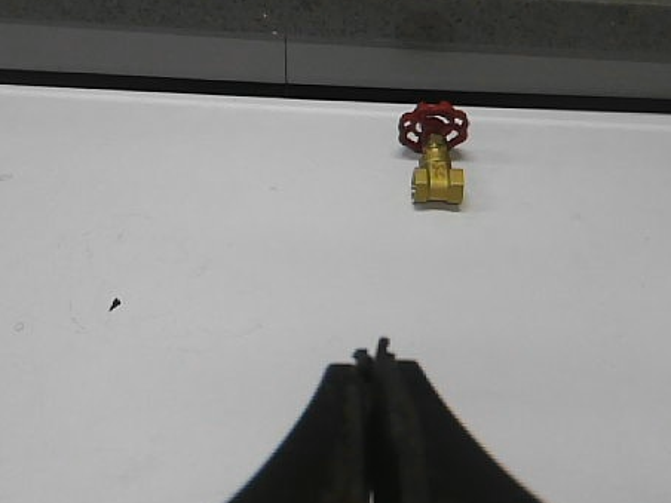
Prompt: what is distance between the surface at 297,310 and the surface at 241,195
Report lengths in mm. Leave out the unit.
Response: 115

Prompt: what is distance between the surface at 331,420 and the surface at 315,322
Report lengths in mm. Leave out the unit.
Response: 327

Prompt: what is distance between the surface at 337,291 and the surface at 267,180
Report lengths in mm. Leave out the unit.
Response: 119

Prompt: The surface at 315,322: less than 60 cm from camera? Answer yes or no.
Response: yes

